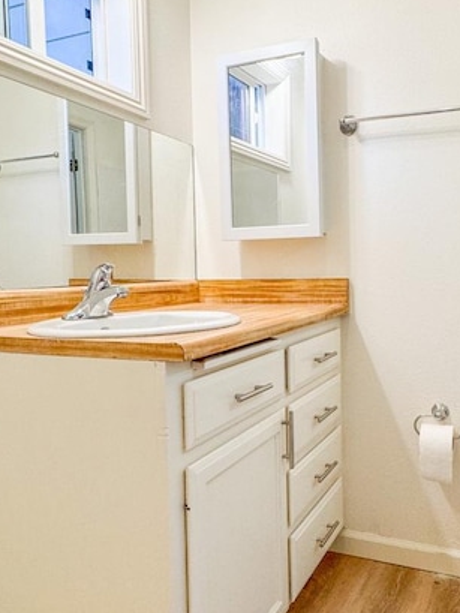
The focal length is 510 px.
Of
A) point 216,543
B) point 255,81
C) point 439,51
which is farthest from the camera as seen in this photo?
point 255,81

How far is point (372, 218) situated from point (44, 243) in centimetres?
97

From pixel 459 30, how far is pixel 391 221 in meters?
0.61

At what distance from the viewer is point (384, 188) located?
1584mm

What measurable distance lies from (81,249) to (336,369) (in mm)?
860

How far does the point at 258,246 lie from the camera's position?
1849 millimetres

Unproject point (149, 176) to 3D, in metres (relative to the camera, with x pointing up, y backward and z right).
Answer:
(0.45, -1.81, -0.26)

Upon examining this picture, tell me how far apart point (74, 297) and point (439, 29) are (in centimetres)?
136

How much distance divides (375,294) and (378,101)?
0.63 m

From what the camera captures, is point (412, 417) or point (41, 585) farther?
point (412, 417)

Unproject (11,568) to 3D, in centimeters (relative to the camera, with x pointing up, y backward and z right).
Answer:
(-55, -119, -44)

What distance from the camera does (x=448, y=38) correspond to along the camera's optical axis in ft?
4.75

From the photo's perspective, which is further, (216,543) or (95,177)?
(95,177)

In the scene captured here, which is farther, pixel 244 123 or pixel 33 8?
pixel 244 123

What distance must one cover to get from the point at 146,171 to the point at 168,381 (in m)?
1.07

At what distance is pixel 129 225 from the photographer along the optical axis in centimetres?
173

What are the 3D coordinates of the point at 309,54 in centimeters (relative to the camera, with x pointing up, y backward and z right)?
(81, -159, 27)

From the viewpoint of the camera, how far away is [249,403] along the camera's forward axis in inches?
44.5

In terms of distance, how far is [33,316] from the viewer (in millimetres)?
1411

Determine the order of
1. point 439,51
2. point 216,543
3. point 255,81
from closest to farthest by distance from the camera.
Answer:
point 216,543 → point 439,51 → point 255,81

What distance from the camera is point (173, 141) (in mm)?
1893

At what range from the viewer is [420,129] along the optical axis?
151 cm

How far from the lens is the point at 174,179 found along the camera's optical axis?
191 cm
